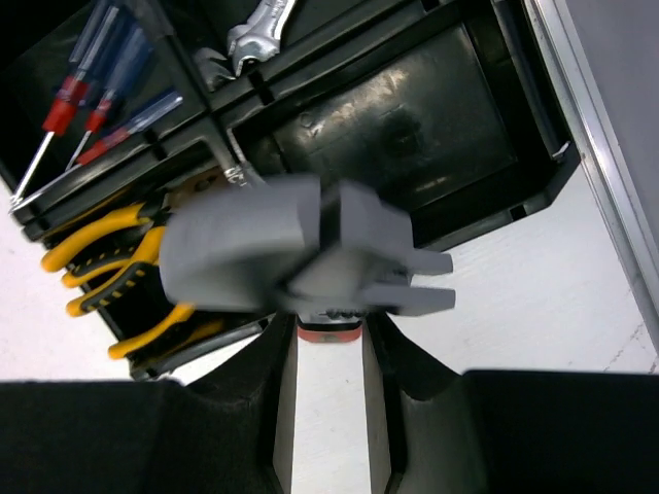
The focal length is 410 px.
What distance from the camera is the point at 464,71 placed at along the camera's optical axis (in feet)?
0.859

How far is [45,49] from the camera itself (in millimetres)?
278

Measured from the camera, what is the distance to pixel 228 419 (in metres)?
0.048

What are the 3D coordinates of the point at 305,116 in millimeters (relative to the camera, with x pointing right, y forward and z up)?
(-20, 278, 91)

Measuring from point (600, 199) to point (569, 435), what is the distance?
1.011ft

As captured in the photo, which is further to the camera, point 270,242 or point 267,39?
point 267,39

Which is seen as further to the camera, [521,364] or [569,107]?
[521,364]

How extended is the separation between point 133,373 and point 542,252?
29.8 cm

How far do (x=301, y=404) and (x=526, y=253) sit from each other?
223mm

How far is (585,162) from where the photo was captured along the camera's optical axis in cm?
27.5

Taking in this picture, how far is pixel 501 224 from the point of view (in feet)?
0.708

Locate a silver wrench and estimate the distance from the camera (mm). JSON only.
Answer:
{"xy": [255, 26], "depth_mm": 262}

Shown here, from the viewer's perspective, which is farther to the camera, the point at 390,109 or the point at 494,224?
the point at 390,109

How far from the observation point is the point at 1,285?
0.340 meters

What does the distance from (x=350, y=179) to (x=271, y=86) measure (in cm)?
10.1

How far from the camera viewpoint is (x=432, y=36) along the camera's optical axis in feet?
0.840

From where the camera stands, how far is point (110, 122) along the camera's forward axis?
0.938 feet

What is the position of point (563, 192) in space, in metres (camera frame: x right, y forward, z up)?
(0.161, 0.282, 0.040)
